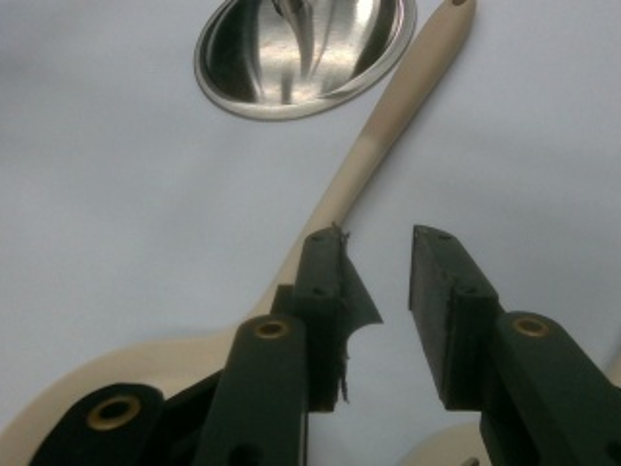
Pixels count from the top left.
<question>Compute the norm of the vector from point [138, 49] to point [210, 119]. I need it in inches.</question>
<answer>That's roughly 4.1 inches.</answer>
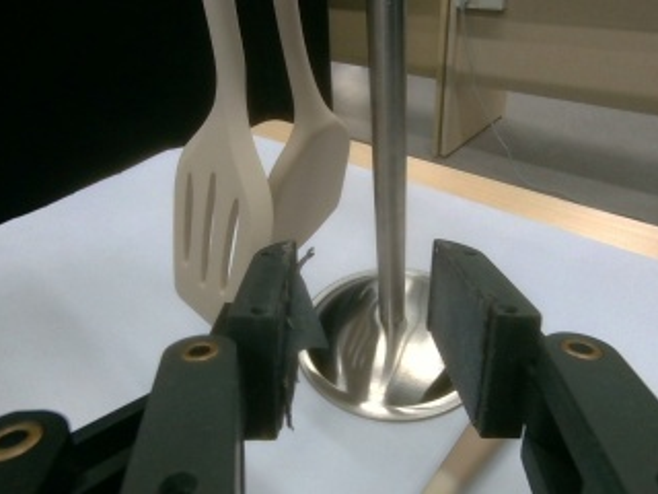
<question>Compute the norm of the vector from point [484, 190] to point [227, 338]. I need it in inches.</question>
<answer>That's roughly 19.6 inches.</answer>
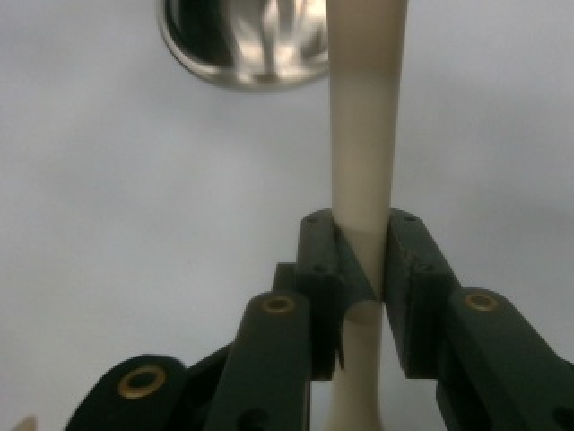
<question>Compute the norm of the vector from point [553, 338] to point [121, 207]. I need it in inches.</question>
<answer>That's roughly 8.2 inches.</answer>
